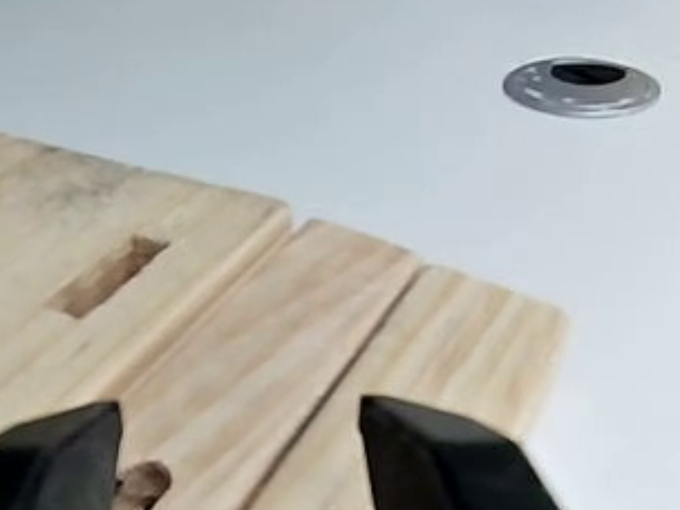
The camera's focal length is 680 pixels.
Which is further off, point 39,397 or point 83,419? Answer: point 39,397
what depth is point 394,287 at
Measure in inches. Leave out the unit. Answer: 6.7
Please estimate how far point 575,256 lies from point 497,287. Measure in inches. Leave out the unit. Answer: 2.6
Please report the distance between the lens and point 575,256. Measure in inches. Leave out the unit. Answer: 8.9
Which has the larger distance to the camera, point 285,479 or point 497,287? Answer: point 497,287
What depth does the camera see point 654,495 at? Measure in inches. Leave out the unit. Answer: 6.0
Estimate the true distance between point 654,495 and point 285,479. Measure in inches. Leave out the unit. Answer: 3.3
